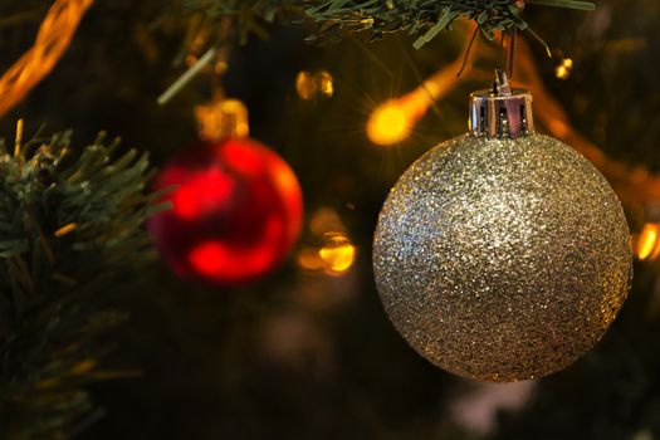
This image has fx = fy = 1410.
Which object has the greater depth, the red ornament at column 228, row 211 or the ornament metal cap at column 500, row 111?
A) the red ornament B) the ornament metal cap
A)

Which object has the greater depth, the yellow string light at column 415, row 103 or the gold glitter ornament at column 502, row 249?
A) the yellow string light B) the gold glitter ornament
A)

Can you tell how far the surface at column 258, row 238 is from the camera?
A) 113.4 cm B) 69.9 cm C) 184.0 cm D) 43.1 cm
D)

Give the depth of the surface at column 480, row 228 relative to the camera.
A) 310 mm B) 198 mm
A)

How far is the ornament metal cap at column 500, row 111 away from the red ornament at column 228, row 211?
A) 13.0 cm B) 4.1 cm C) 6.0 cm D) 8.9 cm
A)

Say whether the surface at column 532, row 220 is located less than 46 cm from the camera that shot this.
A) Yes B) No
A)

